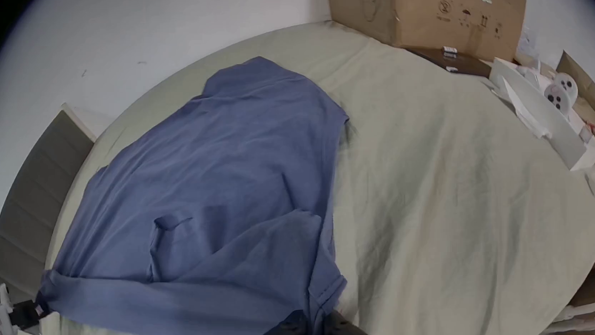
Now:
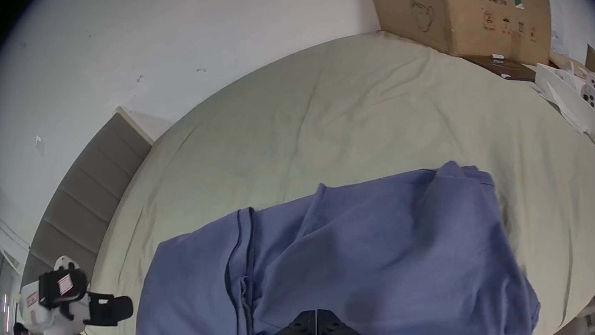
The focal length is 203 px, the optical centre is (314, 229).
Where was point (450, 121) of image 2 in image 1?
[354, 120]
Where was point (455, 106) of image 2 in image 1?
[369, 100]
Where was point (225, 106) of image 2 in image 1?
[155, 103]
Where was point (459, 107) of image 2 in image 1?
[373, 101]
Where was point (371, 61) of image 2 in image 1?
[299, 51]
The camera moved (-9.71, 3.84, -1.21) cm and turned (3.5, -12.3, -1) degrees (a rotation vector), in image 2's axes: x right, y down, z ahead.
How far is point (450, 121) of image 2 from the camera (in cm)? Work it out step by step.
Same point in image 1: (354, 120)
Lens distortion: too large to triangulate
Depth by eye ≈ 21.7 cm
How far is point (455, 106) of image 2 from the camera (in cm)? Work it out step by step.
Same point in image 1: (369, 100)
Lens distortion: too large to triangulate
Depth by eye ≈ 22.8 cm
